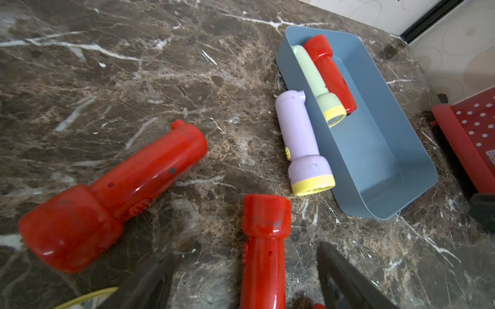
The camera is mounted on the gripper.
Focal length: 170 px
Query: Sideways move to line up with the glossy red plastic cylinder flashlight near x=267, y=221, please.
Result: Around 1.8cm right.
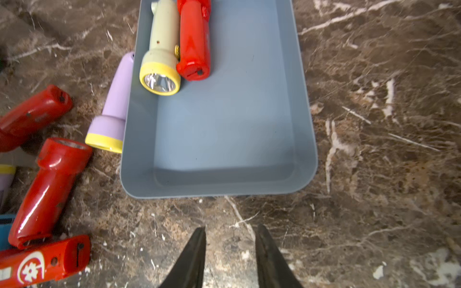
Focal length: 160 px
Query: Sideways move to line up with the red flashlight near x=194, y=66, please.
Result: Around 4.2cm left.
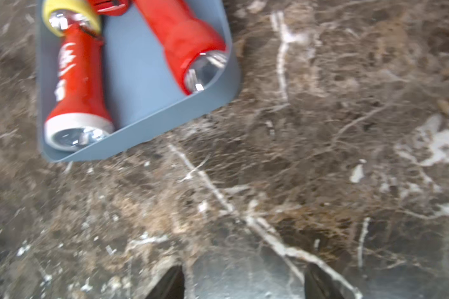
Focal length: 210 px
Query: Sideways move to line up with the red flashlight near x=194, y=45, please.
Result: Around 3.3cm left.
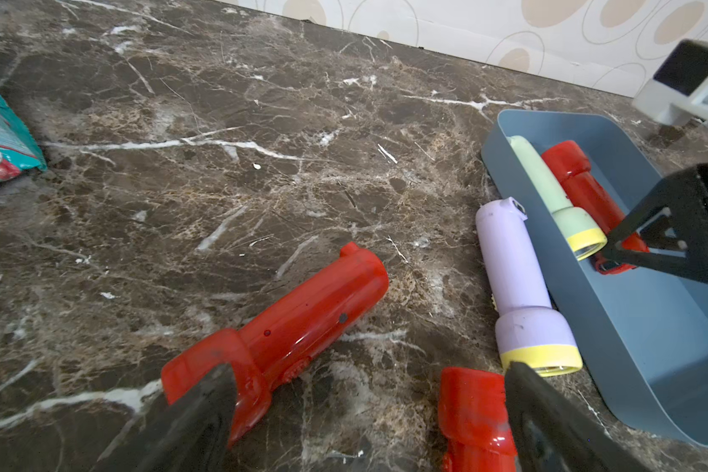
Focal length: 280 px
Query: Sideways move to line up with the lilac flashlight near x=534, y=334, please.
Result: Around 10.6cm right.
